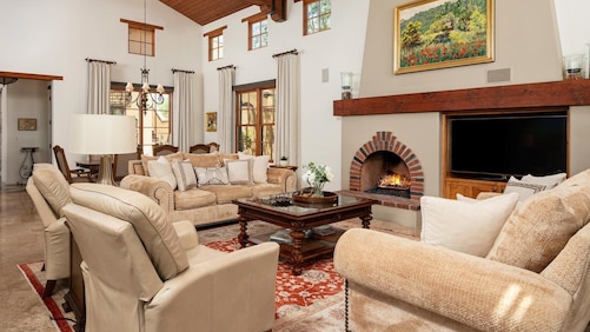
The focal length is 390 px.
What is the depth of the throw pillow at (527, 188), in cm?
328.5
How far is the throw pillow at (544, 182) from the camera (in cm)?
336.3
